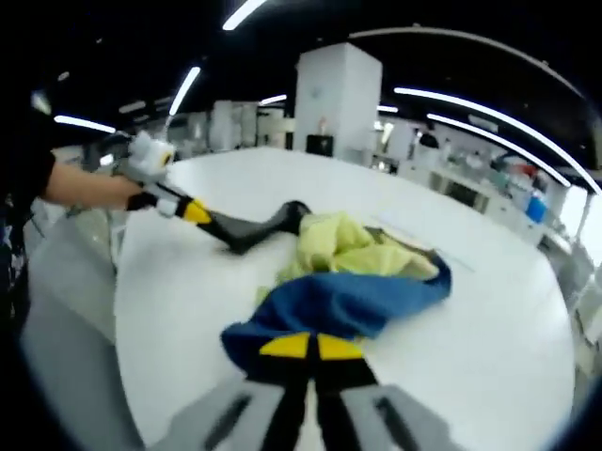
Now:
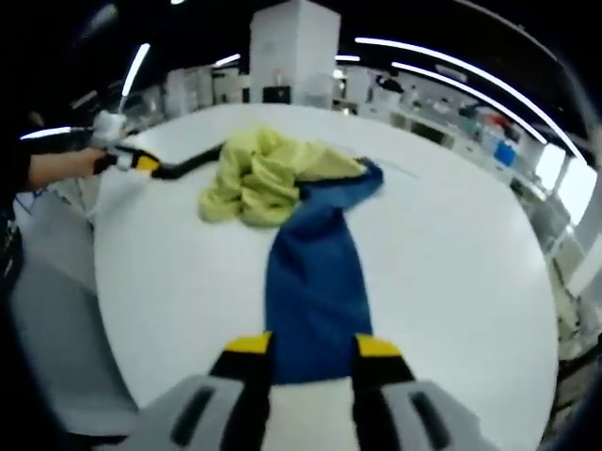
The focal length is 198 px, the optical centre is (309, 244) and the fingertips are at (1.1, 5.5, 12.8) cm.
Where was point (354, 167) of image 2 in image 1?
[429, 271]
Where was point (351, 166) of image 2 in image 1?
[427, 271]
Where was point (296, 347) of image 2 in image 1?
out of view
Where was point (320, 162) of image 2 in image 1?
[403, 269]
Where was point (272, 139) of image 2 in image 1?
[350, 236]
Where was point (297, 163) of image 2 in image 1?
[385, 273]
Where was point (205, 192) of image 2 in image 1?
[270, 280]
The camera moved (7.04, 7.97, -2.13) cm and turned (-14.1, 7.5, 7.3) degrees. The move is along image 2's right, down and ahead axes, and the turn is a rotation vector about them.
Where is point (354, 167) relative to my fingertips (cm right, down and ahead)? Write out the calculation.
In image 1: (429, 271)
Lens distortion: too large to triangulate
Depth ≈ 29.7 cm
Right of the camera ≈ 7.3 cm
Down from the camera ≈ -12.4 cm
Offset = (right, down, depth) - fingertips = (7.3, -12.4, 29.7) - (1.1, 5.5, 12.8) = (6.2, -17.9, 16.9) cm
Is that point where the fingertips would close? no
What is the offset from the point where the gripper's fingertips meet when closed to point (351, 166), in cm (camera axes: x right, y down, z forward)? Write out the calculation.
In image 1: (427, 271)
Lens distortion: too large to triangulate
Depth ≈ 29.3 cm
Right of the camera ≈ 6.7 cm
Down from the camera ≈ -12.3 cm
Offset = (right, down, depth) - fingertips = (6.7, -12.3, 29.3) - (1.1, 5.5, 12.8) = (5.6, -17.8, 16.5) cm
Is that point where the fingertips would close? no
